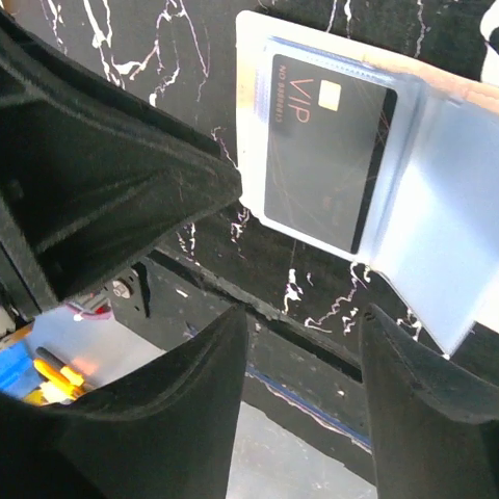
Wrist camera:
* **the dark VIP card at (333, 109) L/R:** right
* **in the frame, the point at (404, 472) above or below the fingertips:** below
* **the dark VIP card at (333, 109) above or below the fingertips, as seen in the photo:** above
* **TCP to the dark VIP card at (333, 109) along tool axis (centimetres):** 8.0
